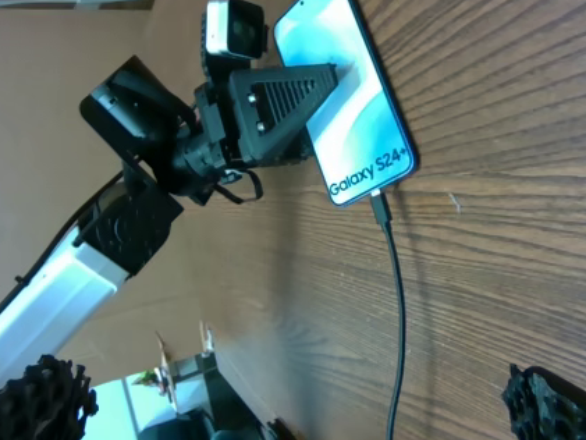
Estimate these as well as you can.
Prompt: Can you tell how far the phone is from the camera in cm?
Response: 32.3 cm.

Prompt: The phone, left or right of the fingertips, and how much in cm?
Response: Right: 3.5 cm.

